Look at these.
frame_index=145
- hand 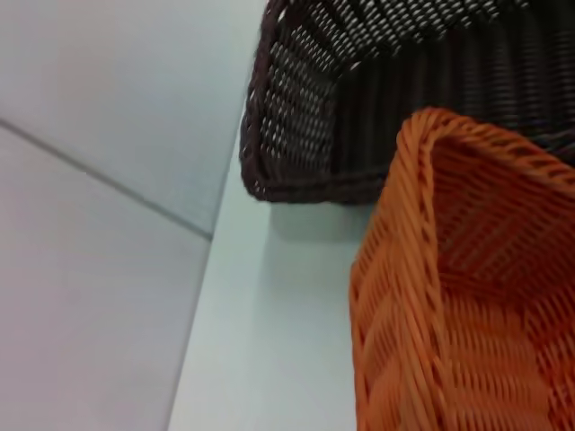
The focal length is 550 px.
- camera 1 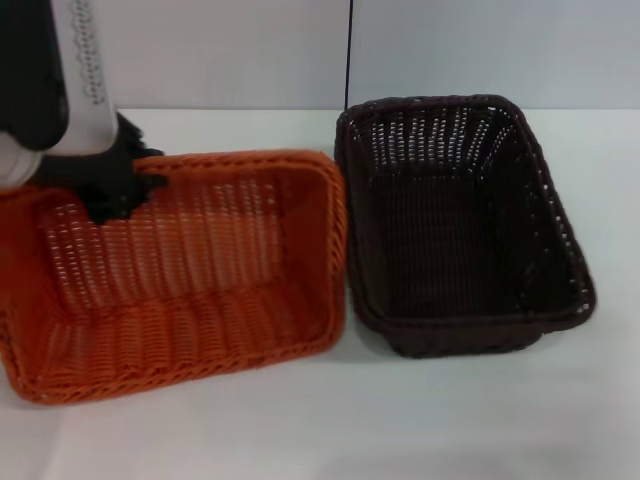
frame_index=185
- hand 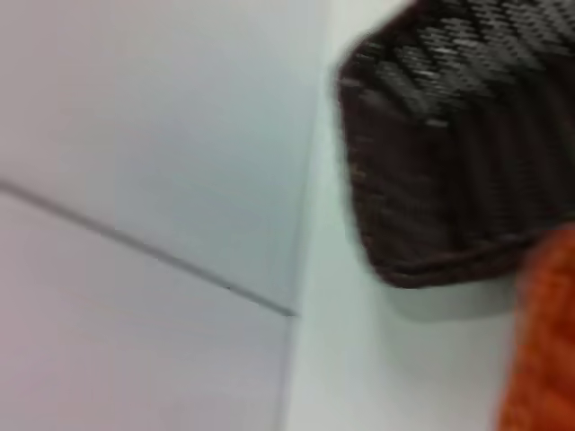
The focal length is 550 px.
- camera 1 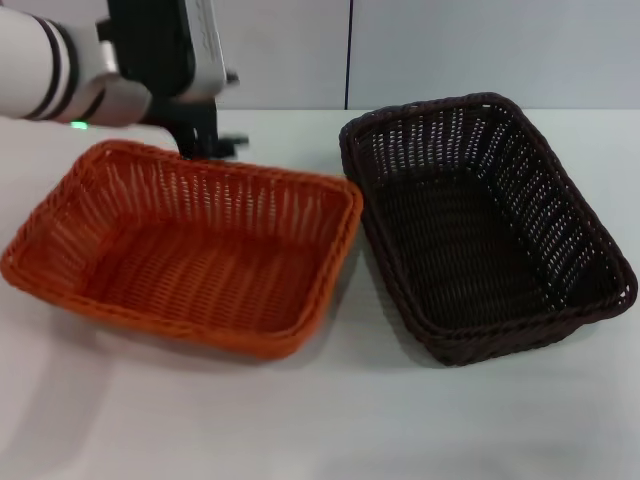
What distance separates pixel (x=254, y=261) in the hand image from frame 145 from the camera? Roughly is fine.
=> 521 mm
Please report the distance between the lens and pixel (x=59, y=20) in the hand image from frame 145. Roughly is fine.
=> 473 mm
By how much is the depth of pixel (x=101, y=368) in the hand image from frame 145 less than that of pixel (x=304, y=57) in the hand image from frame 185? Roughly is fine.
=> 171 mm
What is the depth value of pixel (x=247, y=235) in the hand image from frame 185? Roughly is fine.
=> 504 mm
